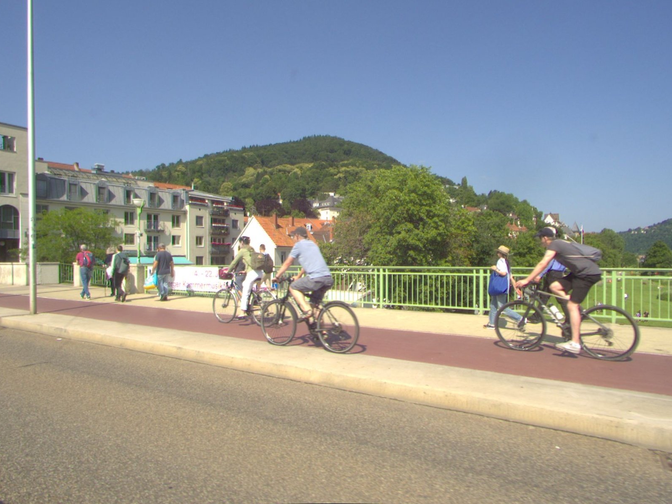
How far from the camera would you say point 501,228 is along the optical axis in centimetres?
6055

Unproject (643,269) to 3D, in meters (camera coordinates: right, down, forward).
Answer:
(5.68, 0.31, 7.68)

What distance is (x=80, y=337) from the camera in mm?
8027

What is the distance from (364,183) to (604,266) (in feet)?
108

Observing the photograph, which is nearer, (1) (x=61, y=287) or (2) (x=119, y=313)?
(2) (x=119, y=313)

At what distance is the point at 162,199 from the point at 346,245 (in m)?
32.7

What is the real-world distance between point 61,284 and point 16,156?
32069 mm

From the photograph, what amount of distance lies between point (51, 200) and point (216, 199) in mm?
22324

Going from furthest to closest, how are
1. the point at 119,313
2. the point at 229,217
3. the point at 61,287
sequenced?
1. the point at 229,217
2. the point at 61,287
3. the point at 119,313

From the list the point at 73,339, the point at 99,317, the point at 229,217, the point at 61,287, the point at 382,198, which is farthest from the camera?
the point at 229,217

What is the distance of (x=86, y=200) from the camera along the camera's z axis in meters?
48.0

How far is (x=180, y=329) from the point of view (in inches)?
311

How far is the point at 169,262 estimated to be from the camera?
12.9m

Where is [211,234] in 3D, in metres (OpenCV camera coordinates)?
(-18.36, -2.48, 60.45)

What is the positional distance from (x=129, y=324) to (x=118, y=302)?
4627mm

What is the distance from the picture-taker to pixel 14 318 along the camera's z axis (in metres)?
9.59

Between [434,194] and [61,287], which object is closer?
[61,287]

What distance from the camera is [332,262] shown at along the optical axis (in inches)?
231

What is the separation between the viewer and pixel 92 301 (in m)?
12.6

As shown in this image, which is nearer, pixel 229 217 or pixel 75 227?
pixel 75 227

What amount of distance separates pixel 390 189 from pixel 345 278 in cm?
2916

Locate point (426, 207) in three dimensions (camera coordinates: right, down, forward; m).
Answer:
(6.84, -3.19, 31.20)

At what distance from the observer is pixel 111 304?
11.8 metres
